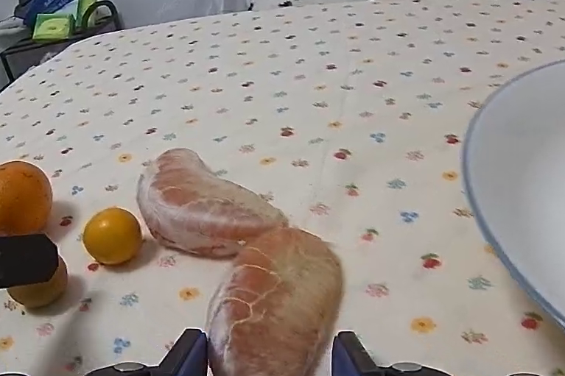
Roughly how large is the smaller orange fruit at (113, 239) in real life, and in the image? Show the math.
Physical size ≈ 2.4 cm
Edge pixels: (100, 212), (125, 262)
Apparent size = √((125 − 100)² + (262 − 212)²) = 56 px
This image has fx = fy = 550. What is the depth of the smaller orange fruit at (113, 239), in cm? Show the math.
Distance = focal length × physical size ÷ apparent size = 550 × 2.4 ÷ 56 = 23.6 cm
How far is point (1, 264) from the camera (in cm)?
16.5
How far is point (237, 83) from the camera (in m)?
0.36
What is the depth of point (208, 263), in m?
0.22
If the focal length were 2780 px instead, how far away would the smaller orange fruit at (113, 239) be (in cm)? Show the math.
Distance = focal length × physical size ÷ apparent size = 2780 × 2.4 ÷ 56 = 119.1 cm
